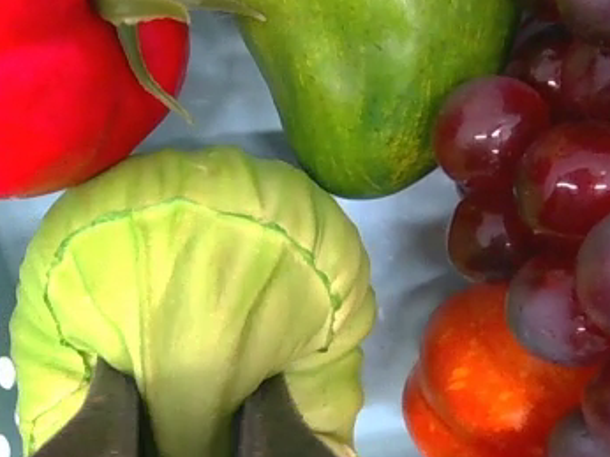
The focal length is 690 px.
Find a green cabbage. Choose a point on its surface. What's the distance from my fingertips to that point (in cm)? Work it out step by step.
Where the fingertips would meet: at (209, 374), depth: about 14.9 cm
Green cabbage: at (205, 270), depth: about 11.6 cm
Ahead = object depth - fingertip depth = 11.6 - 14.9 = -3.3 cm
Right of the fingertips: about 0.1 cm
Down from the fingertips: about -2.2 cm
Straight-line distance = sqrt(ahead^2 + right^2 + down^2) = sqrt((-3.3)^2 + 0.1^2 + (-2.2)^2) = 4.0 cm
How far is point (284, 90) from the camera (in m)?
0.137
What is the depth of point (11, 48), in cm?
10.6
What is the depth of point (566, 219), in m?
0.108
